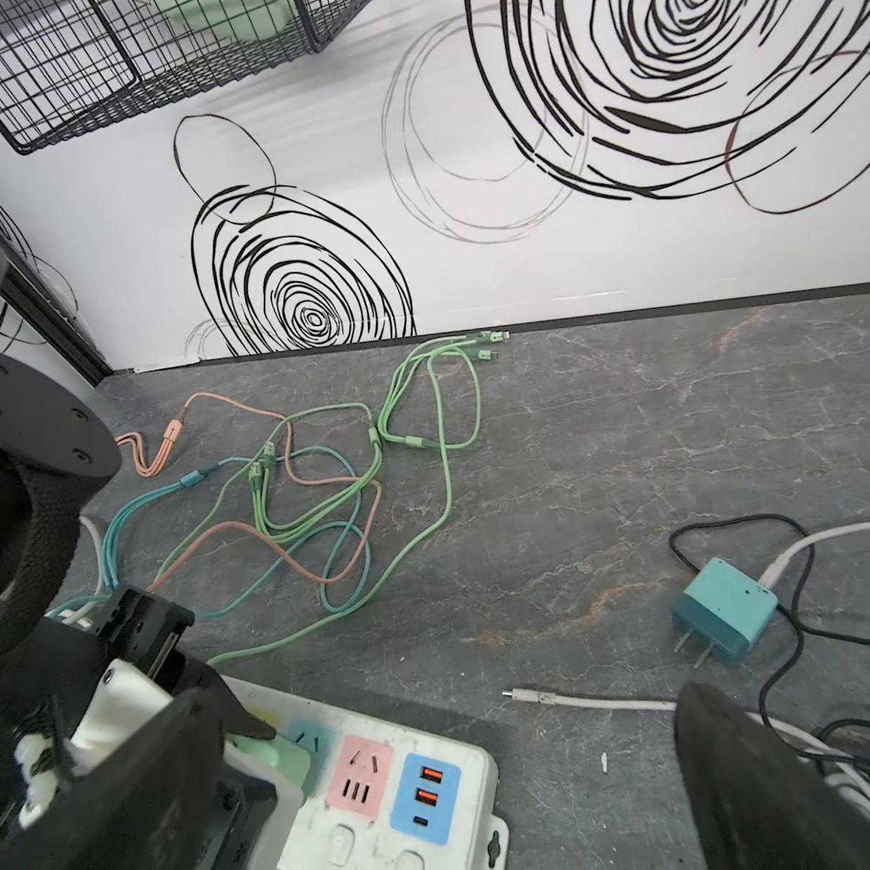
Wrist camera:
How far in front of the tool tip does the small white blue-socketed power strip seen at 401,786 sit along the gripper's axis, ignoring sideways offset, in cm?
Around 9.8cm forward.

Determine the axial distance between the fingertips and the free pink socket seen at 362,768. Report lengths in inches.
I'd say 4.3in.

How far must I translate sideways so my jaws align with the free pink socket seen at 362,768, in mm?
It comes to 46mm left.

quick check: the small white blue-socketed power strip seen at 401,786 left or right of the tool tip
I'm going with left.

